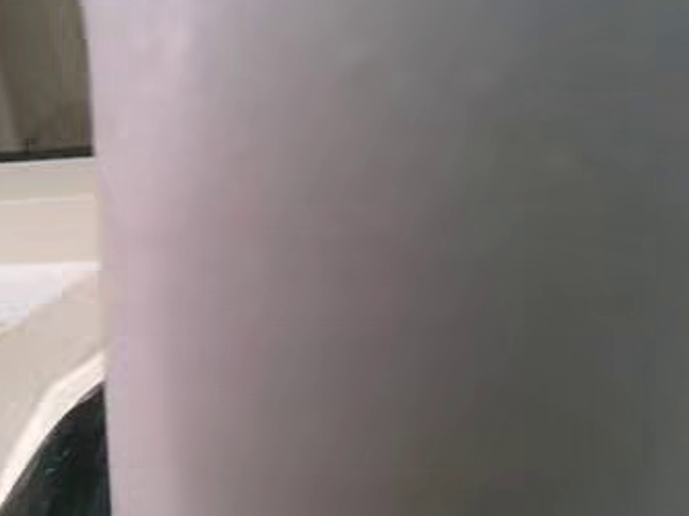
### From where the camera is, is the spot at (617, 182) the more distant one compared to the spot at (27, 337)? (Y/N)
N

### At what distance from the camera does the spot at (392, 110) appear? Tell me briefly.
Looks like 4.6 cm.

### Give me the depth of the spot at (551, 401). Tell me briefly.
Roughly 5.1 cm from the viewpoint.

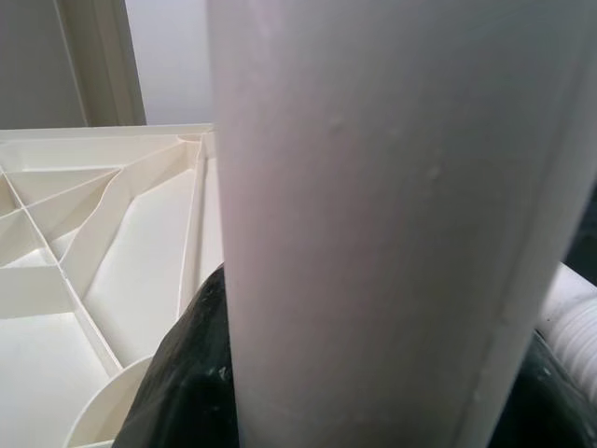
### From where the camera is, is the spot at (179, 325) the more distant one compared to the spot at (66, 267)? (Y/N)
N

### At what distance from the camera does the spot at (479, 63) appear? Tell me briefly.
Looks like 3.9 cm.

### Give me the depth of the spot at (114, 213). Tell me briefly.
Roughly 29.8 cm from the viewpoint.

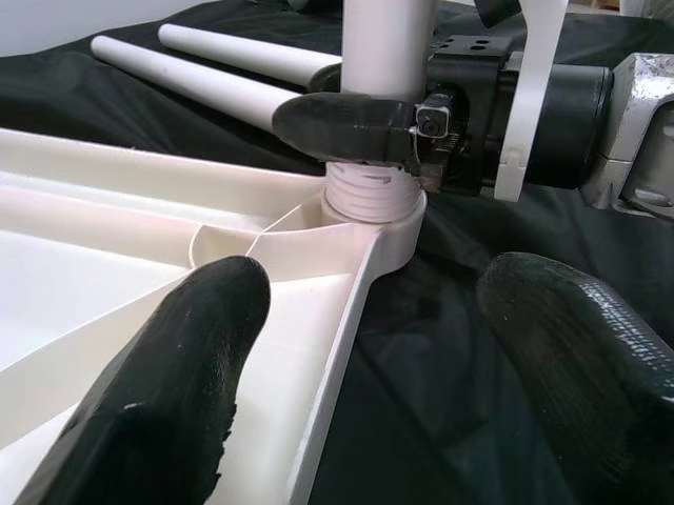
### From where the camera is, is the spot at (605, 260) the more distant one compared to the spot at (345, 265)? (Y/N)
Y

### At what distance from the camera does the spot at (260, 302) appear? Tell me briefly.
Looks like 9.6 cm.

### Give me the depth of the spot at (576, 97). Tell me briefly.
Roughly 15.5 cm from the viewpoint.

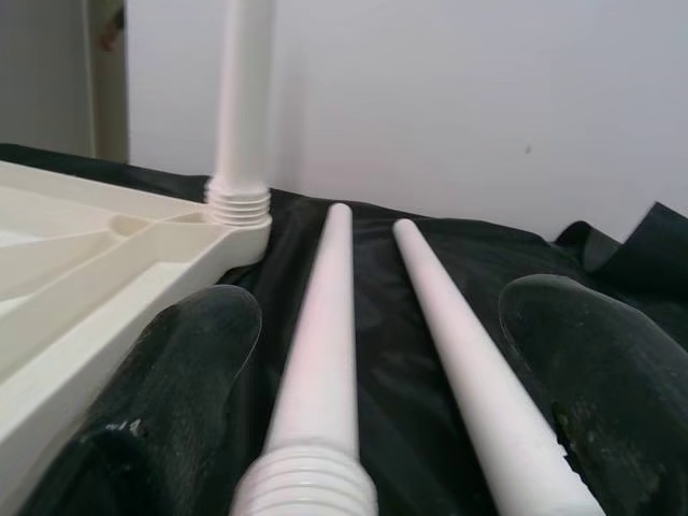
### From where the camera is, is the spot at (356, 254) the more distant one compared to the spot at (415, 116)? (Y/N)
N

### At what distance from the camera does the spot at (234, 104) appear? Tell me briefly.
Looks like 37.5 cm.

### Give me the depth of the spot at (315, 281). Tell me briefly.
Roughly 29.9 cm from the viewpoint.

